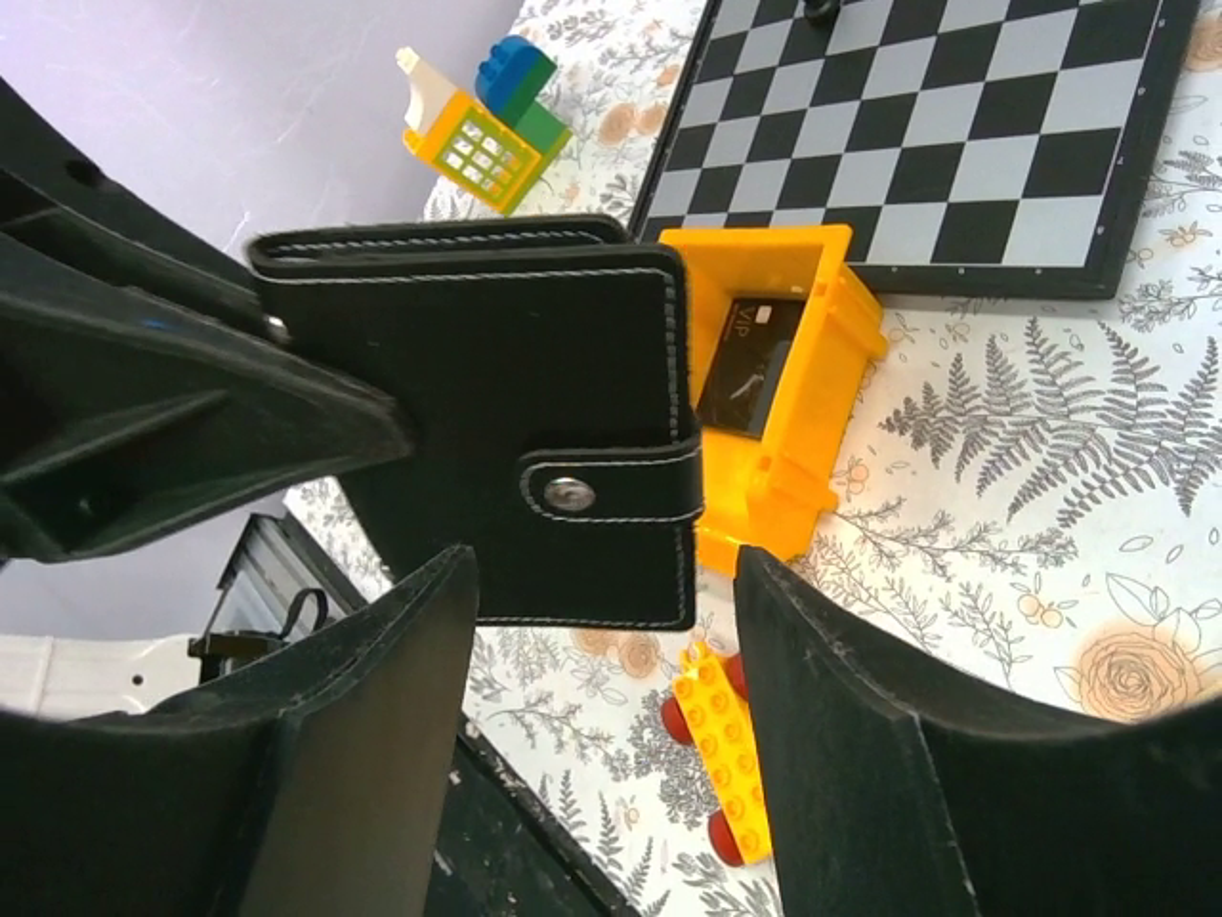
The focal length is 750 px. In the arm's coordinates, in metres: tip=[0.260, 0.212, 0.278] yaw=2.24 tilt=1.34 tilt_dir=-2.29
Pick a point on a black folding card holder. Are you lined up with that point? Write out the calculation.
Black folding card holder: pixel (524, 339)
Going straight down, the gripper lands at: (976, 692)
Error right in the image ≈ 0.007 m, ignoring height (the point only appears left of the landing spot because of the viewpoint)
Error up in the image ≈ 0.034 m
Image right, in the arm's axes = (cos(yaw), sin(yaw)) = (cos(2.24), sin(2.24)) = (-0.620, 0.784)
Image up, in the arm's axes = (-sin(yaw), cos(yaw)) = (-0.784, -0.620)
Move = error right · image right + error up · image up = 0.007 · (-0.620, 0.784) + 0.034 · (-0.784, -0.620) = (-0.031, -0.016) m
Target = tip + move = (0.260, 0.212) + (-0.031, -0.016) = (0.229, 0.196) m
Distance to move = √((-0.031)² + (-0.016)²) = 0.035 m
Lined up (within 0.02 m)? 0.035 ≥ 0.02, so no
